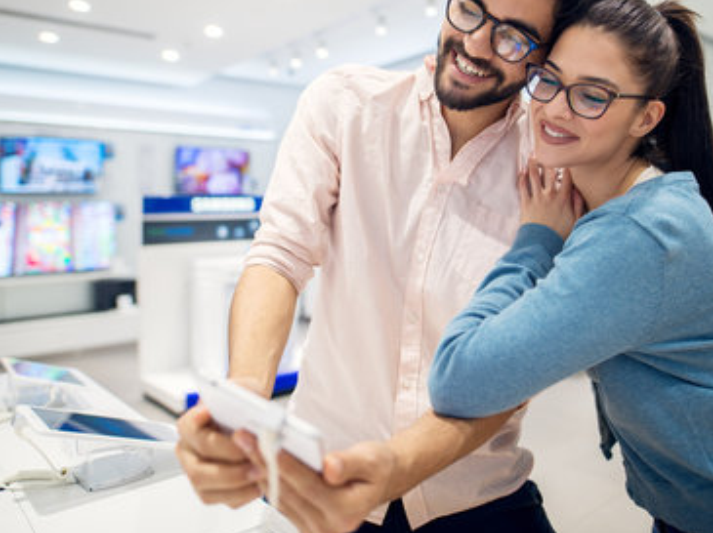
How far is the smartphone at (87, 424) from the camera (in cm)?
125.8
